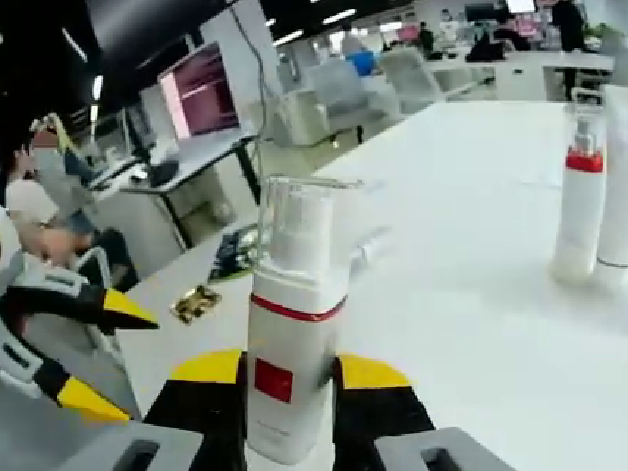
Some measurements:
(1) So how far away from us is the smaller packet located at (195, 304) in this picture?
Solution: 39.5 centimetres
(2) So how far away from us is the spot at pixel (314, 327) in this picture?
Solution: 9.1 centimetres
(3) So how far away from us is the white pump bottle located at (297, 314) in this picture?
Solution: 9.1 centimetres
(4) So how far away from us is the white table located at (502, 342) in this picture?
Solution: 21.8 centimetres
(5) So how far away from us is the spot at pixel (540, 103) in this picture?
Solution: 71.0 centimetres
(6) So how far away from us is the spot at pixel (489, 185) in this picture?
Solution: 43.3 centimetres
